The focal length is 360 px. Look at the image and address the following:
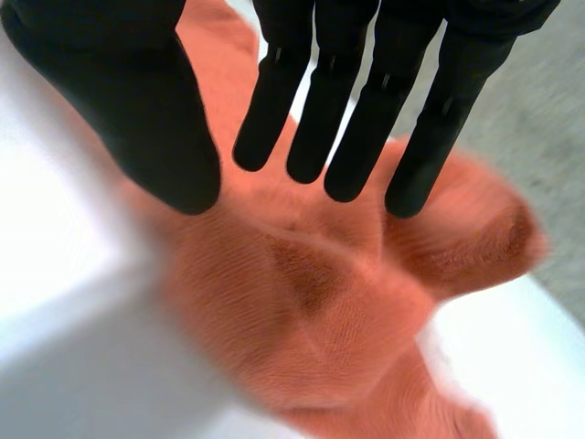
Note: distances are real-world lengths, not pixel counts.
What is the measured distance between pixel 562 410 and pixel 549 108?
0.399m

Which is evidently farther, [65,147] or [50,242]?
[65,147]

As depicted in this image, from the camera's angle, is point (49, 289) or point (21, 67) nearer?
point (49, 289)

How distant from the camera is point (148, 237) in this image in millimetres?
200

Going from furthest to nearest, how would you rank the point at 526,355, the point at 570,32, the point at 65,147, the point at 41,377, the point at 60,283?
the point at 570,32 → the point at 526,355 → the point at 65,147 → the point at 60,283 → the point at 41,377

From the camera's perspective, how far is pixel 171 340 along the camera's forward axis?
0.565 feet

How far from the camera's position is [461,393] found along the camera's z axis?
0.270 metres

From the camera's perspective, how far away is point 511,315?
0.425 metres

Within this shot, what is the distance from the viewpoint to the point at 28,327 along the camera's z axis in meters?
0.143

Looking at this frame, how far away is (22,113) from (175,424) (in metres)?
0.191

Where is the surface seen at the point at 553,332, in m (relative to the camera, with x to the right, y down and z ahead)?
(0.351, 0.154, 0.473)

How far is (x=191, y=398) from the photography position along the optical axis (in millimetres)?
160

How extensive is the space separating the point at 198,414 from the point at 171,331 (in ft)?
0.131

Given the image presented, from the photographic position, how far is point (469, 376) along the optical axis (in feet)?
0.953

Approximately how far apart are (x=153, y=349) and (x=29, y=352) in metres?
0.047

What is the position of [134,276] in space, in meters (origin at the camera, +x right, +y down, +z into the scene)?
(-0.079, 0.031, 0.183)

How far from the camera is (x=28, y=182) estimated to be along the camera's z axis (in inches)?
7.20

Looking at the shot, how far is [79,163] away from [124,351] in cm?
11.5

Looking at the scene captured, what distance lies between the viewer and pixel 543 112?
0.521 meters

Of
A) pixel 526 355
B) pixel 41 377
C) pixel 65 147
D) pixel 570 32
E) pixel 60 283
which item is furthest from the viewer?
pixel 570 32

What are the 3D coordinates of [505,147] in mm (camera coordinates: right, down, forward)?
(336, -107, 557)
